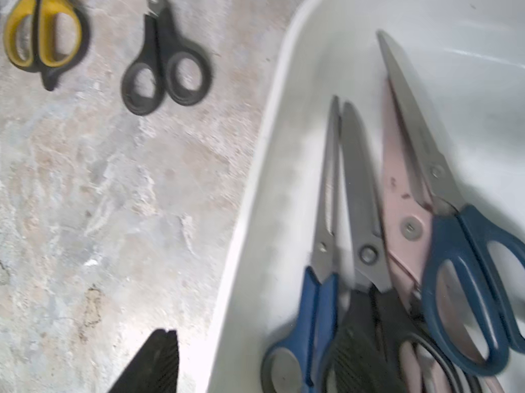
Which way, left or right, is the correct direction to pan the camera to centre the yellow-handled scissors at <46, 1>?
Left
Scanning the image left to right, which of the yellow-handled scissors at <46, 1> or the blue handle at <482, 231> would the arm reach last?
The blue handle
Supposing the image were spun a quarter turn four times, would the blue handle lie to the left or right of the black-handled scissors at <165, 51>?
Right
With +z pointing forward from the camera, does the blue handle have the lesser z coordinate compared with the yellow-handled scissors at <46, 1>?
Yes
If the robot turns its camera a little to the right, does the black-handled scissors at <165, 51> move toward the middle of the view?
No
